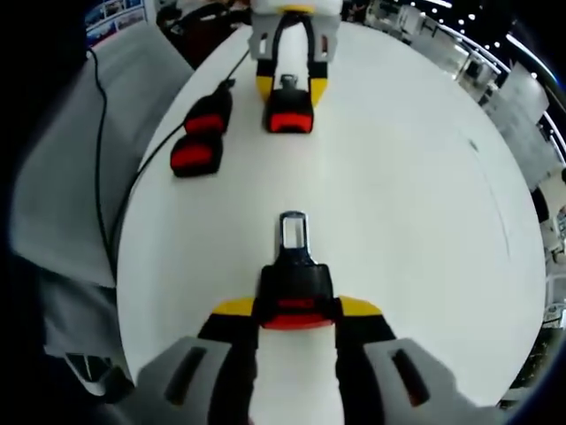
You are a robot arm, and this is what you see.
Find which of the spot at x=294, y=166 and the spot at x=263, y=105 lies farther from the camera.
Answer:
The spot at x=263, y=105
How far into the scene is the spot at x=138, y=282, counting from the camera? [inches]
Answer:
5.1 inches
Where along the depth axis is the spot at x=387, y=121, counting from the camera? [inches]
Answer:
8.7 inches
What depth does the camera see the spot at x=253, y=266 at? [inches]
Answer:
5.6 inches
Calculate the distance from the spot at x=300, y=118 to the spot at x=253, y=266. [inches]
Answer:
6.0 inches
